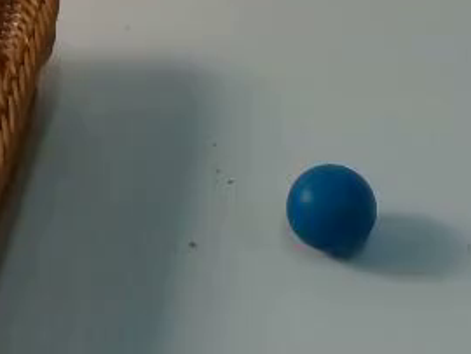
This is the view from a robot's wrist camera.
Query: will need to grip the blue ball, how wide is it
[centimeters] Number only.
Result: 4.3
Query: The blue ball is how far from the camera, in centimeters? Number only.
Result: 48.3
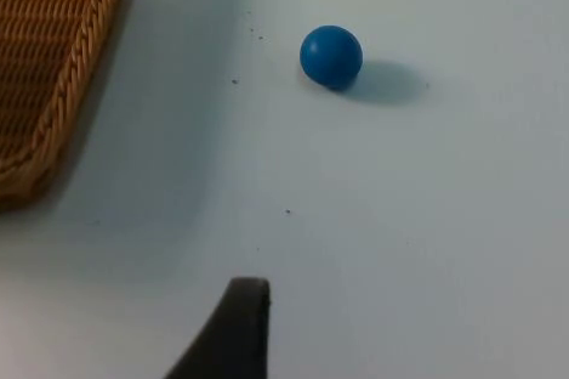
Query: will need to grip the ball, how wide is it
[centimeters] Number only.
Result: 4.3
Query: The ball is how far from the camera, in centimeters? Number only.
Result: 48.2
